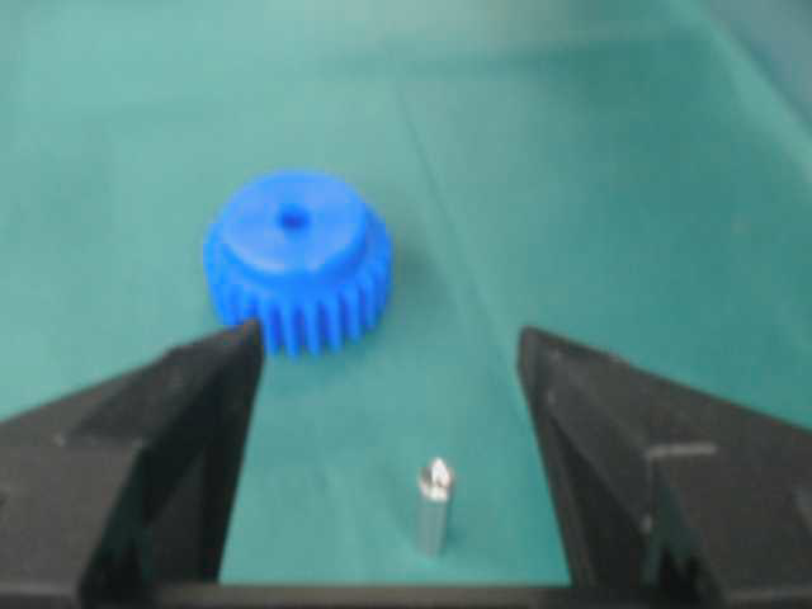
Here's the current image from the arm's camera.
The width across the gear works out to 7.9 cm.
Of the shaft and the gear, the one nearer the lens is the shaft.
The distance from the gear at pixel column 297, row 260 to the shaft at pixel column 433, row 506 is 11.4 cm.
